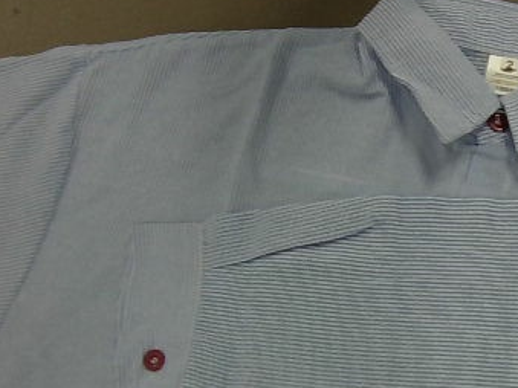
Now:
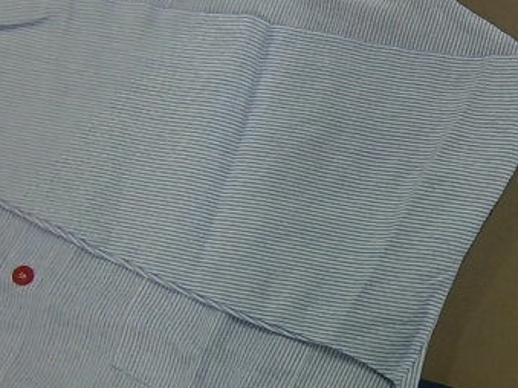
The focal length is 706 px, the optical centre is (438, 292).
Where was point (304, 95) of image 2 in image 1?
out of view
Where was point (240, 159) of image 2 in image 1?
out of view
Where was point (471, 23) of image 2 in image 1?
out of view
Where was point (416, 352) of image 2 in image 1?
out of view
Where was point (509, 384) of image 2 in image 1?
out of view
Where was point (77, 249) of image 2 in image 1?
out of view
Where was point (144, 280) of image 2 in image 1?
out of view
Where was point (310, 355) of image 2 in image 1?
out of view
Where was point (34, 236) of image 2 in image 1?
out of view
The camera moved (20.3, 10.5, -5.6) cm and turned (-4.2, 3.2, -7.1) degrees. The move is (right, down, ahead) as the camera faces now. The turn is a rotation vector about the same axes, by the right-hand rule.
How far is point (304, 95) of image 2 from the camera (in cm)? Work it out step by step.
In image 1: out of view, so can't triangulate
Depth by eye: about 45.1 cm
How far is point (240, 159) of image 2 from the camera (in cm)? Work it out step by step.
In image 1: out of view, so can't triangulate
Depth by eye: about 44.7 cm
